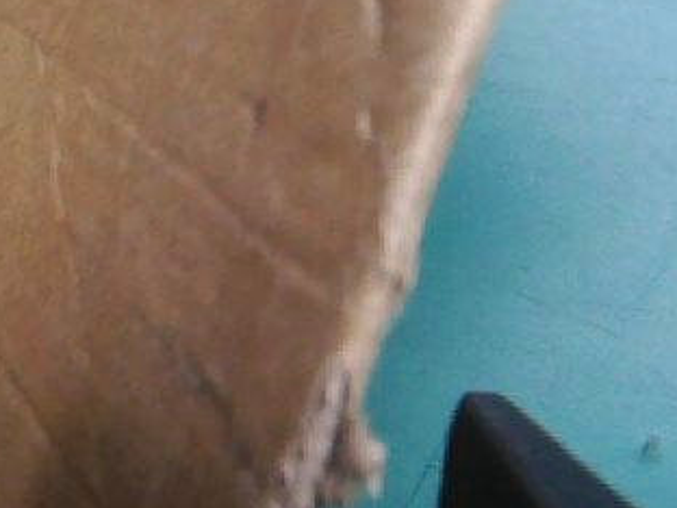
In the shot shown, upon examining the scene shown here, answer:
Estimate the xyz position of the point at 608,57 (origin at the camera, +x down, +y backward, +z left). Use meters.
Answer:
(-0.032, -0.179, -0.043)

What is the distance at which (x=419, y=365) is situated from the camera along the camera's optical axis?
193 mm

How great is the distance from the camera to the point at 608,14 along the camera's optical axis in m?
0.178

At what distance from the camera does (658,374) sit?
0.193m

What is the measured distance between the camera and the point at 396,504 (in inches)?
7.88

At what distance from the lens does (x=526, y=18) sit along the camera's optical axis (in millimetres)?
178

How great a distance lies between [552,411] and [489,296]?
23 millimetres

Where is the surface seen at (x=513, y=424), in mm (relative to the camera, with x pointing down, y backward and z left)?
(17, -114, -17)

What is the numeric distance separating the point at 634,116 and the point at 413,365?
0.056 m

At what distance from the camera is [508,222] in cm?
18.6

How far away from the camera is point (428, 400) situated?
0.195 metres

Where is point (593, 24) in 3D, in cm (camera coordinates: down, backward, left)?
(-3.7, -17.8, -4.1)

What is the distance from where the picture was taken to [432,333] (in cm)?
19.1

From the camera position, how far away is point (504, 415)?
117 millimetres
